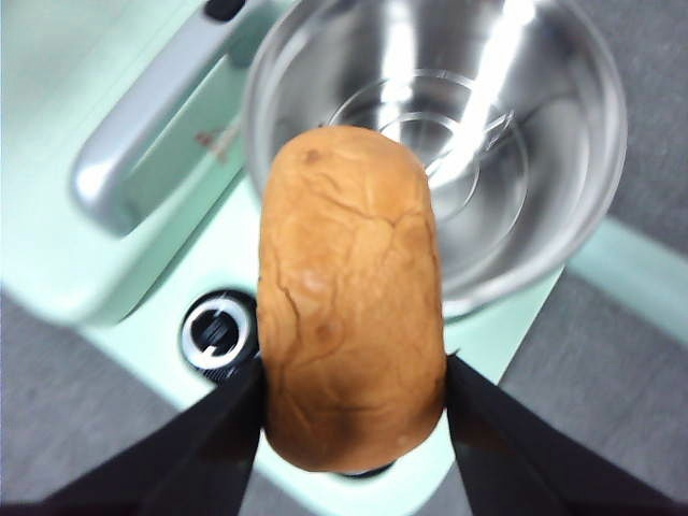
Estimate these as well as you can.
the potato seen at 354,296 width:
0.043 m
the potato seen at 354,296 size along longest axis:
0.084 m
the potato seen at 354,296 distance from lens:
0.105 m
